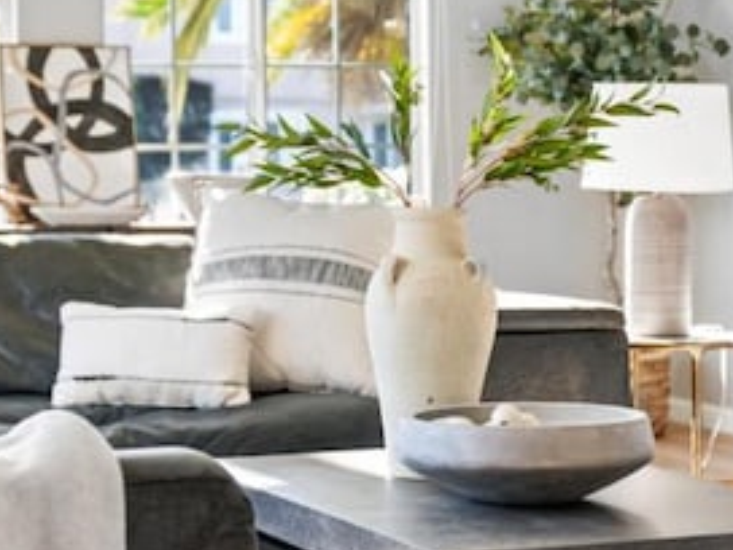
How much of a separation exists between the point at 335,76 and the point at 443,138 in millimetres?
476

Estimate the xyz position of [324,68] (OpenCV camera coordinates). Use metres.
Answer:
(-0.16, -0.78, 8.78)

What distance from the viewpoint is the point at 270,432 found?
205 inches

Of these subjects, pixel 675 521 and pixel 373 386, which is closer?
pixel 675 521

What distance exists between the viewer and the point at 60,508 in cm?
259

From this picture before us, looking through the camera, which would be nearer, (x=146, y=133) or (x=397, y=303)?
(x=397, y=303)

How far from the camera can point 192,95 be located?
8.60 m

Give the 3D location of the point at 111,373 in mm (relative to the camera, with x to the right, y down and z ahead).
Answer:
(-588, 227, 5379)

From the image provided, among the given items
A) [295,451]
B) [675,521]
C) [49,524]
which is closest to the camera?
[49,524]

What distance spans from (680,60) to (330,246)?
294 centimetres

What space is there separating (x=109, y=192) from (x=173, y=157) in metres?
0.82

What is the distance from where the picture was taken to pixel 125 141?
790 cm

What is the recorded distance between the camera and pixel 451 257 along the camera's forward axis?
4269 millimetres

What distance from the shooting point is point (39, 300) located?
5.74m

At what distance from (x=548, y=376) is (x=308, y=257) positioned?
2.13 ft

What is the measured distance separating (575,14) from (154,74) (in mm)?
1548

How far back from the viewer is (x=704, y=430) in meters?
8.54

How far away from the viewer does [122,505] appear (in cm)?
263

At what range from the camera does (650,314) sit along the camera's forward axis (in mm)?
6786

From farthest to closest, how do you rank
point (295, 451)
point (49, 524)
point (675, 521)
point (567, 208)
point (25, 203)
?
point (567, 208) > point (25, 203) > point (295, 451) > point (675, 521) > point (49, 524)

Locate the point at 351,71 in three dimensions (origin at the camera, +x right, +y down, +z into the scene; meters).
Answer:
(-0.06, -0.77, 8.82)

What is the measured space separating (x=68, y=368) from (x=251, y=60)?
338 centimetres

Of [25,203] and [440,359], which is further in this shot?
[25,203]
